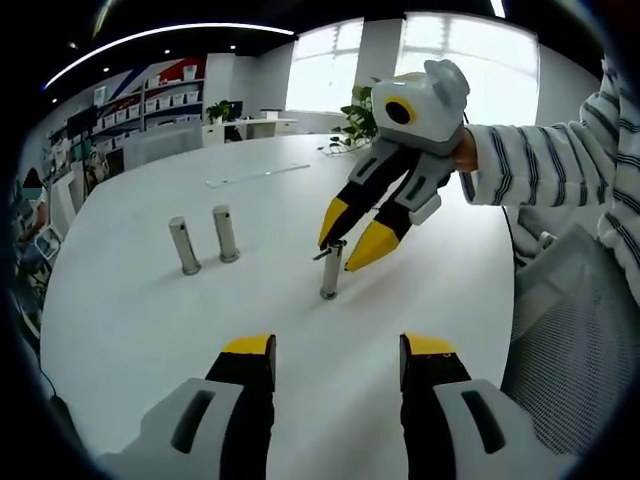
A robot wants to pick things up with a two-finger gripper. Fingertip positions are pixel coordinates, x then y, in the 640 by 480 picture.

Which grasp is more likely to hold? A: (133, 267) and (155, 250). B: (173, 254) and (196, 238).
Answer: B

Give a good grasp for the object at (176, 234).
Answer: [[167, 251], [199, 238]]

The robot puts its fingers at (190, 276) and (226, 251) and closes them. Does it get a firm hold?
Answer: No

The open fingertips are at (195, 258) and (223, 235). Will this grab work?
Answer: No

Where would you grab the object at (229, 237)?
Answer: [[201, 232], [251, 232]]

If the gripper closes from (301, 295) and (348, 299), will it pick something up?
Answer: No

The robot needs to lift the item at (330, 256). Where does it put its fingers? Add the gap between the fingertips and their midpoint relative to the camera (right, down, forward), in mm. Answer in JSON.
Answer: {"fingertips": [[304, 269], [346, 275]], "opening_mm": 37, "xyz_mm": [-8, 25, 189]}

